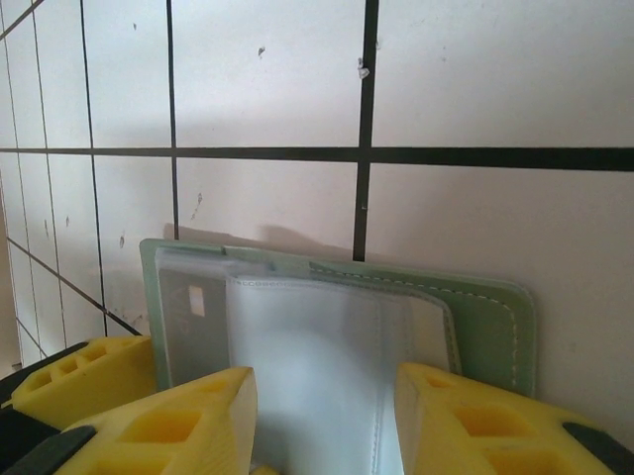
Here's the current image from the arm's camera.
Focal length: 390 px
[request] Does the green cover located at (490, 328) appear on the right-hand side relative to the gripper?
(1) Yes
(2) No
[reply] 1
